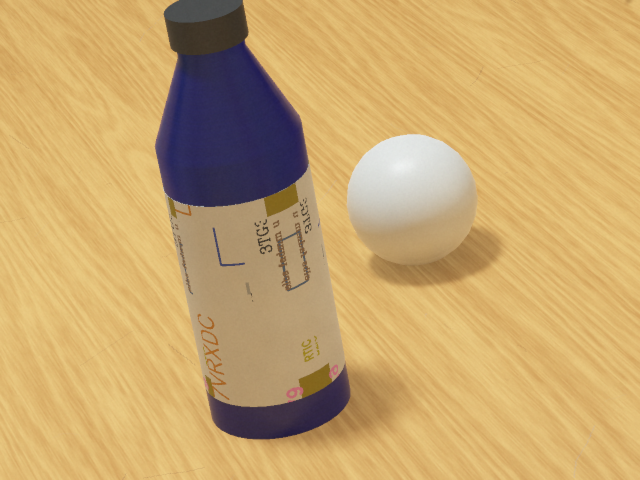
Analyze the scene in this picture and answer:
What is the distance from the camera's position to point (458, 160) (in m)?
1.10

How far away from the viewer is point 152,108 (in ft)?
4.37

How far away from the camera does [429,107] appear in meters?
1.27

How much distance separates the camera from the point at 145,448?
1.02m

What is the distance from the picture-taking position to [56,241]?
1205mm

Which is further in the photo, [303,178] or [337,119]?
[337,119]

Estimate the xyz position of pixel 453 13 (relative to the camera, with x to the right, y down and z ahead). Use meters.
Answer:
(0.072, -0.122, 1.384)

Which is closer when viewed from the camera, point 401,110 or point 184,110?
point 184,110

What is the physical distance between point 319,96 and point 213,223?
353 millimetres

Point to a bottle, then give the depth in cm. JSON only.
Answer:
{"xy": [247, 232], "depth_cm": 96.7}

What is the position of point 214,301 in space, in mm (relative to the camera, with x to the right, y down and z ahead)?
(-40, 24, 984)

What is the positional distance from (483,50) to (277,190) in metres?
0.39

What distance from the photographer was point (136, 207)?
1224mm

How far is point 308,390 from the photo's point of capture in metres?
1.00

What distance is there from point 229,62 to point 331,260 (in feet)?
0.67

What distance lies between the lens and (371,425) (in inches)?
39.49

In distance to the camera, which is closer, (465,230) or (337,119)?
(465,230)

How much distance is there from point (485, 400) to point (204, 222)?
134 millimetres
